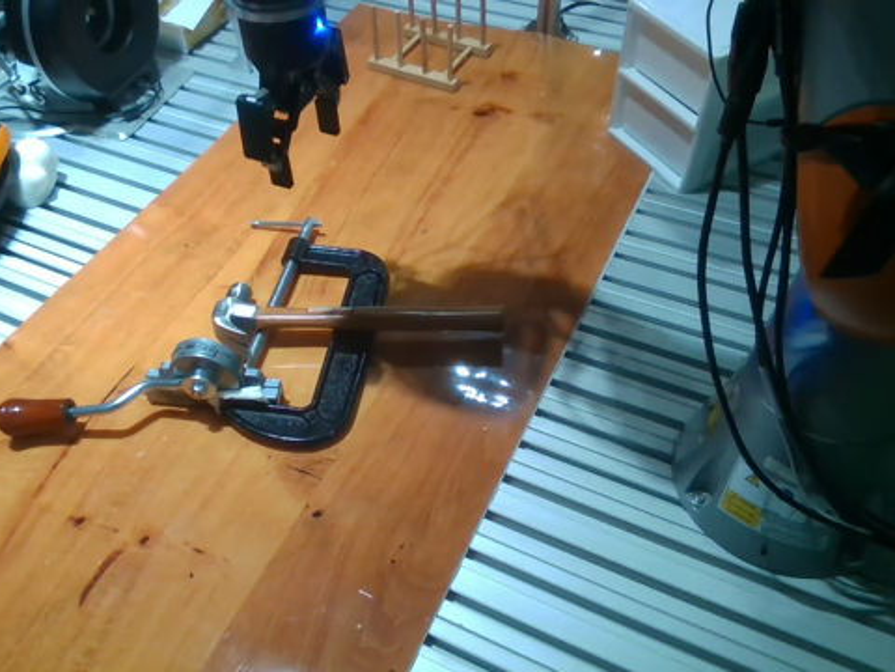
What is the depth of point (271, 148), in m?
0.755
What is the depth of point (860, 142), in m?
0.483
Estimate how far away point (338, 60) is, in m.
0.816
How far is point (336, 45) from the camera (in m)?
0.803
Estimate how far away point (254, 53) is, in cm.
72.7
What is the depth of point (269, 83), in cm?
74.1
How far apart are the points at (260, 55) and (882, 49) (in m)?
0.472
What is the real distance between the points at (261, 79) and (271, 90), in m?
0.012
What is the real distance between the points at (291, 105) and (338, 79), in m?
0.094
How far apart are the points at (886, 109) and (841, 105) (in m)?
0.024
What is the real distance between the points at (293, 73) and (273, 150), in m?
0.069
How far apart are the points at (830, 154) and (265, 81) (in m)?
0.459
